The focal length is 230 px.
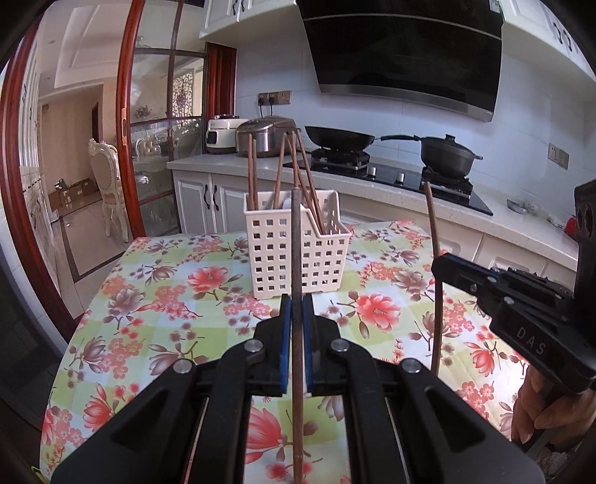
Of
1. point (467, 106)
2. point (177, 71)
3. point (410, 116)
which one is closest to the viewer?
point (467, 106)

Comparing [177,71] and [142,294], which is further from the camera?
[177,71]

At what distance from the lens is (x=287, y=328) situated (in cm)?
9.4

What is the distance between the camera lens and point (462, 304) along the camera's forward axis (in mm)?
338

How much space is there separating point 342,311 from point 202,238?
36.5 cm

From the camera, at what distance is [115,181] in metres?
1.62

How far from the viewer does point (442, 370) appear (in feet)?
0.75

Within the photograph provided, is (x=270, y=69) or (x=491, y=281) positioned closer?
(x=491, y=281)

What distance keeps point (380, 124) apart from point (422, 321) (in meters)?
1.09

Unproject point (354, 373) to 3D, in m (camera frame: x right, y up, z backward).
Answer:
(0.019, -0.042, -0.065)

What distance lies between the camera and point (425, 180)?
29.14 inches

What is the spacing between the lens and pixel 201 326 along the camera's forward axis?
0.964 ft

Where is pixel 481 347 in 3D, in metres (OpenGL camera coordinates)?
(0.289, -0.162, -0.247)

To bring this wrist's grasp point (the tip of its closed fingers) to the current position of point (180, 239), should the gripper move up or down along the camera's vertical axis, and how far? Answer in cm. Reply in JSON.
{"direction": "up", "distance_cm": 4.7}

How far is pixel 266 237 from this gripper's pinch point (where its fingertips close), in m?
0.18

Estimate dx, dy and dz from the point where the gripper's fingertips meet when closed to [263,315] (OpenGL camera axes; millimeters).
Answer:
(-48, -69, -193)

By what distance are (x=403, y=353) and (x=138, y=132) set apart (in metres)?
1.56

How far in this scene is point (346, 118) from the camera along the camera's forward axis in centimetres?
112.3

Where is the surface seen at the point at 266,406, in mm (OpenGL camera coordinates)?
(-33, -174, -202)

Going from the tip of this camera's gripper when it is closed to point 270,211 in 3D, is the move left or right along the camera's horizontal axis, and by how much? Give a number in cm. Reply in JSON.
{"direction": "left", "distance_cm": 3.3}

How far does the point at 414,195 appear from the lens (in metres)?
0.61

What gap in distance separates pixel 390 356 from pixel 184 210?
4.364ft

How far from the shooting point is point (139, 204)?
46.78 inches

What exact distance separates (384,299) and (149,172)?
4.833 ft

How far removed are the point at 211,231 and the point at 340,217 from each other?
743 millimetres

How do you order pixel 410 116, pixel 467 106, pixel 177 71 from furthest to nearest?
1. pixel 177 71
2. pixel 410 116
3. pixel 467 106

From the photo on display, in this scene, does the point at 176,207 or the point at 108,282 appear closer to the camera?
the point at 108,282
